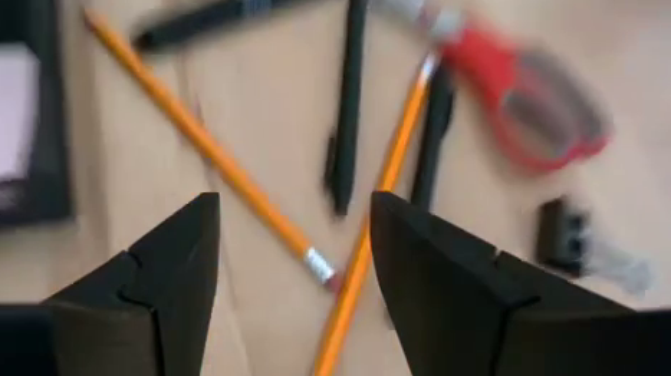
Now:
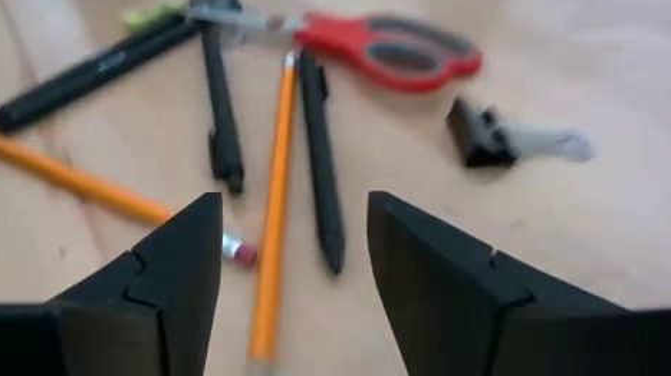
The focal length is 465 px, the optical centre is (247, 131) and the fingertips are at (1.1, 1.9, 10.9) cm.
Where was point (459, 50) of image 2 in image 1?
[589, 131]
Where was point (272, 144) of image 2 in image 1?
[384, 164]
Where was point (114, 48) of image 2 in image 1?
out of view
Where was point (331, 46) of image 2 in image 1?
[473, 75]
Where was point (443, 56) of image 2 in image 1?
[573, 135]
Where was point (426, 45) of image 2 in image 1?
[563, 115]
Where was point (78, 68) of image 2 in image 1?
out of view
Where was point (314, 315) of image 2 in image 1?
[370, 349]
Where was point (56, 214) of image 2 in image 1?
[183, 170]
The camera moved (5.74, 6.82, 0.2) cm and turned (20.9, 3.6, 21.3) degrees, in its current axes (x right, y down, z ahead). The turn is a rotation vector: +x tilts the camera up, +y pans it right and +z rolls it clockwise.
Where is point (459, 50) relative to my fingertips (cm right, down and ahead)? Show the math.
Same point in image 1: (589, 131)
Lens distortion: small
Corrected for the turn = (589, 131) rotated by (-20.9, -3.6, -21.3) degrees = (560, 179)
Parallax in y = 179 − 50 = 129 px
Pixels from centre = 179 − 131 = 48 px
Depth = (focal length × move down − pixels from centre × move ahead) ÷ parallax = (465 × 6.82 − 48 × 0.2) ÷ 129 = (3171.3 − 9.6) ÷ 129 = 3161.7 ÷ 129 = 24.5 cm
Right of the camera = (x − centre x) × depth ÷ focal length = (459 − 247) × 24.5 ÷ 465 = 11.2 cm
Down from the camera = (y − centre y) × depth ÷ focal length = (50 − 131) × 24.5 ÷ 465 = -4.3 cm
From the fingertips = (right, down, depth) − fingertips = (11.2, -4.3, 24.5) − (1.1, 1.9, 10.9) = (10.1, -6.2, 13.6) cm
Is that point where the fingertips would close? no
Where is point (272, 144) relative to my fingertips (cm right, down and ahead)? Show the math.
Same point in image 1: (384, 164)
Lens distortion: small
Corrected for the turn = (384, 164) rotated by (-20.9, -3.6, -21.3) degrees = (398, 288)
Parallax in y = 288 − 144 = 144 px
Pixels from centre = 288 − 131 = 157 px
Depth = (focal length × move down − pixels from centre × move ahead) ÷ parallax = (465 × 6.82 − 157 × 0.2) ÷ 144 = (3171.3 − 31.4) ÷ 144 = 3139.9 ÷ 144 = 21.8 cm
Right of the camera = (x − centre x) × depth ÷ focal length = (272 − 247) × 21.8 ÷ 465 = 1.2 cm
Down from the camera = (y − centre y) × depth ÷ focal length = (144 − 131) × 21.8 ÷ 465 = 0.6 cm
From the fingertips = (right, down, depth) − fingertips = (1.2, 0.6, 21.8) − (1.1, 1.9, 10.9) = (0.1, -1.3, 10.9) cm
Is that point where the fingertips would close? no
